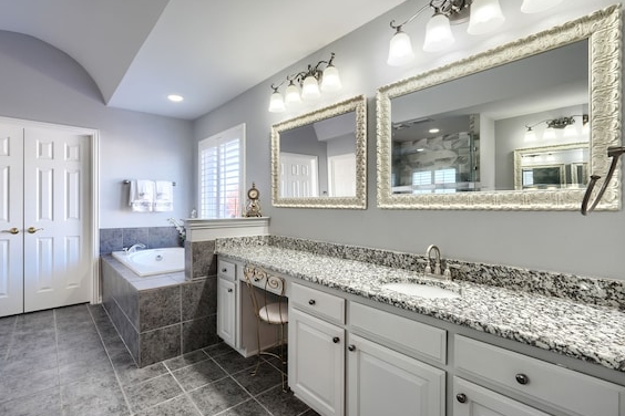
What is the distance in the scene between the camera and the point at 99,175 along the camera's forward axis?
138 inches

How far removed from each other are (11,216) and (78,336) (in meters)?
1.56

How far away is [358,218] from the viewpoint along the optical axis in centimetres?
215

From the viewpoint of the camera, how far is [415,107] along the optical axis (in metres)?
1.83

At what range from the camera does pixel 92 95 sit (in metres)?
3.43

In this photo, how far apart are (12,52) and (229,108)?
2.23m

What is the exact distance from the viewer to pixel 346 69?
2.21 m

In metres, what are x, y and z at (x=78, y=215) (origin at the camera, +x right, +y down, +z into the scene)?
(-2.76, 0.09, 3.42)

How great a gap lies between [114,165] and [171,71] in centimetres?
163

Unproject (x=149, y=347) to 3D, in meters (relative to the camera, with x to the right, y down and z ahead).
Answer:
(-1.22, 1.05, 2.21)

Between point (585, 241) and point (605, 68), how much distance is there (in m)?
0.69

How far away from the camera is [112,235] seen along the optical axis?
11.8 ft

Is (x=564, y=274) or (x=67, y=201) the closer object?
(x=564, y=274)

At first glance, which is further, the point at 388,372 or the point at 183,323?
the point at 183,323

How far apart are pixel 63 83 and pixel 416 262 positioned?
407 centimetres

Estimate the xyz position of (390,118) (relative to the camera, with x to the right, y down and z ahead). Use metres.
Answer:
(0.49, -0.57, 1.95)

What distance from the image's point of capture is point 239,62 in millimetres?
2597

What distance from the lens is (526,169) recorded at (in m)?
1.42

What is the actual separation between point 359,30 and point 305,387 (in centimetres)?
232

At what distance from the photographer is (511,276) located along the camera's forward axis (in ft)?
4.74

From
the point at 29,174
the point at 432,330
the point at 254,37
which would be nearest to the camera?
the point at 432,330

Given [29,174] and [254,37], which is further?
[29,174]

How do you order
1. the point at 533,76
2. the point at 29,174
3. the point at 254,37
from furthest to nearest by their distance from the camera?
1. the point at 29,174
2. the point at 254,37
3. the point at 533,76
